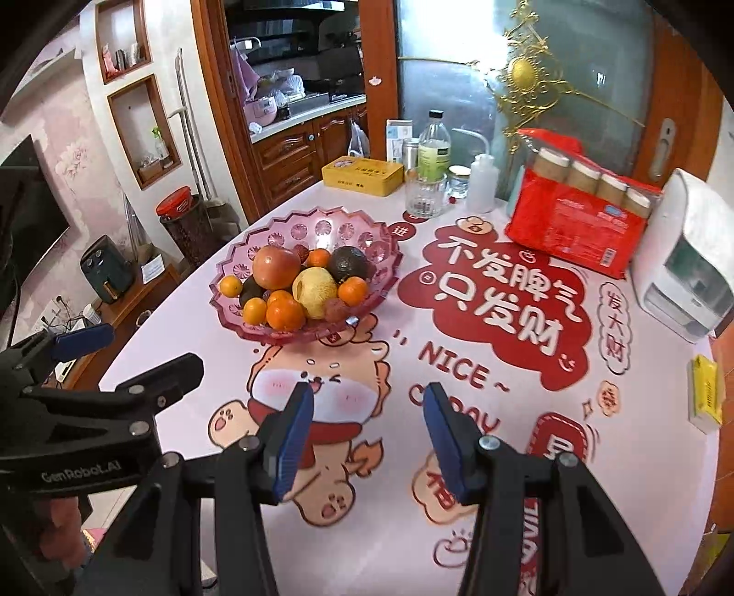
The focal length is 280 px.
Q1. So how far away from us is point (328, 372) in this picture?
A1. 34.5 centimeters

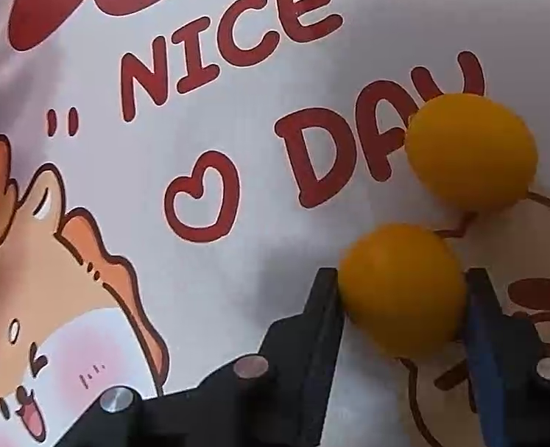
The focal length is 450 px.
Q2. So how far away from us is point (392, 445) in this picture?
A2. 12.2 centimeters

